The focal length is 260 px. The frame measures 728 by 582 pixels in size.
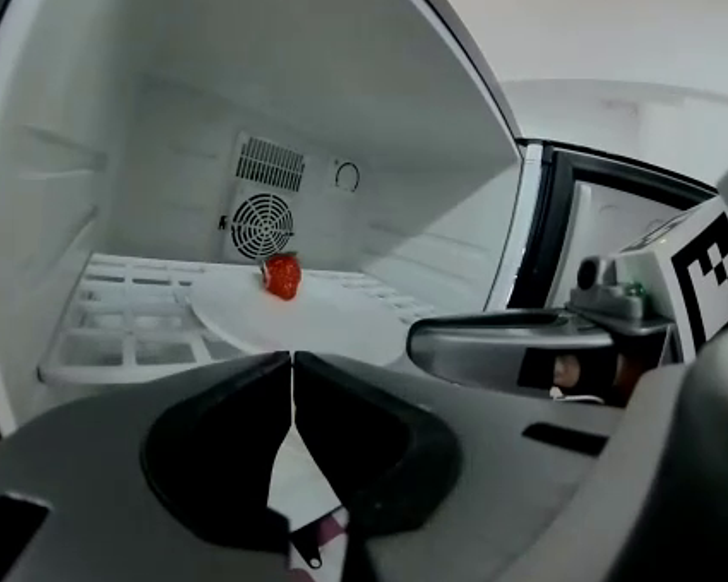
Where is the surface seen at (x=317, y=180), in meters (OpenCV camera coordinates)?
(-0.055, -0.140, 0.304)

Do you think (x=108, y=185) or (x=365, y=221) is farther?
(x=365, y=221)

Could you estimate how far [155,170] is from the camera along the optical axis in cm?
16.3

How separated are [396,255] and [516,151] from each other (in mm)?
193

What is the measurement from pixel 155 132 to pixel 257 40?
0.132 m

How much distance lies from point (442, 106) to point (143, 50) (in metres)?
0.240

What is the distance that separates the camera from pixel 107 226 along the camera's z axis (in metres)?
0.150

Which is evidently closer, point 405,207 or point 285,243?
point 285,243

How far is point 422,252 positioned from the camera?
0.337 meters

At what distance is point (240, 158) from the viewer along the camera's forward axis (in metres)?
0.220

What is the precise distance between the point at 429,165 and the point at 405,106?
0.136 meters

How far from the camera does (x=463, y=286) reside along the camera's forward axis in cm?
31.1

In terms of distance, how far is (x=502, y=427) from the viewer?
61 mm

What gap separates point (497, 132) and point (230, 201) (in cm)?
26.8

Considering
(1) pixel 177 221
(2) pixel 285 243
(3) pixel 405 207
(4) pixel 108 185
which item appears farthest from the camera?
(3) pixel 405 207

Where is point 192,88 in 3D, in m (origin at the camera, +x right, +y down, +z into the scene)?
(-0.150, -0.184, 0.153)

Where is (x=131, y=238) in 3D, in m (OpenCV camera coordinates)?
(-0.211, -0.038, 0.172)

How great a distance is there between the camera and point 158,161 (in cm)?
16.2

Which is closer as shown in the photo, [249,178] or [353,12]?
[353,12]

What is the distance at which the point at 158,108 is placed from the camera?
141 millimetres

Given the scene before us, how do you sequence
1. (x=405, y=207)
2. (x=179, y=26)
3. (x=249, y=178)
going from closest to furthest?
(x=179, y=26) → (x=249, y=178) → (x=405, y=207)

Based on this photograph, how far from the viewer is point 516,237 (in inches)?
10.81
